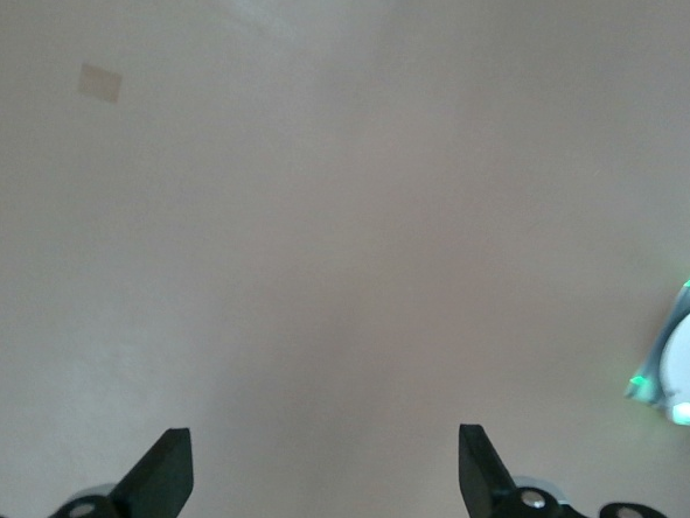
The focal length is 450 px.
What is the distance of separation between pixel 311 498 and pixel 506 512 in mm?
434

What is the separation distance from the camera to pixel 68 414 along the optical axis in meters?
0.412

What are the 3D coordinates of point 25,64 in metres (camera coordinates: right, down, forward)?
(-0.244, -0.149, 0.351)

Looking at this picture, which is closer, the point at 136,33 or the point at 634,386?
the point at 136,33

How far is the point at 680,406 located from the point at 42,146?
0.704 meters

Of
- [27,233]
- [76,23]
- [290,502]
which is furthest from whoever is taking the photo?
[290,502]

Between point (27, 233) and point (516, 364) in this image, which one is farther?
point (516, 364)

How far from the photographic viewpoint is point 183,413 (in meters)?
0.432

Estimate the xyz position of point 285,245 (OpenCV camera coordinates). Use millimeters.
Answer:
(-54, -12, 417)

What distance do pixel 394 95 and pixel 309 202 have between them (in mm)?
123

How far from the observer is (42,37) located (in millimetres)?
350

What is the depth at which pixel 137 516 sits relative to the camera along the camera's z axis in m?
0.115

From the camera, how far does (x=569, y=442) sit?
529 millimetres

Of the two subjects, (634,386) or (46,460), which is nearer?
(46,460)

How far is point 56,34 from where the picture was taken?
351 mm

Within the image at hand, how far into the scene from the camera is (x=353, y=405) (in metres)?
0.464

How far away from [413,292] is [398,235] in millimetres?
61

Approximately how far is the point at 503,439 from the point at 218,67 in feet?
1.583

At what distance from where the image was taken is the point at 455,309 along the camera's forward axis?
46.3 cm

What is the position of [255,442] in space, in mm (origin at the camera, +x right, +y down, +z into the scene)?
(-90, 184, 452)

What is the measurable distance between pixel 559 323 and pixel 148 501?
471 millimetres

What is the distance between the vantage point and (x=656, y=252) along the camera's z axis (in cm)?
49.6

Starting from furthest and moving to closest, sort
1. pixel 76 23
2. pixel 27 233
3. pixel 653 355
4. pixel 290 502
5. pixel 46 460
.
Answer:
pixel 653 355
pixel 290 502
pixel 46 460
pixel 27 233
pixel 76 23
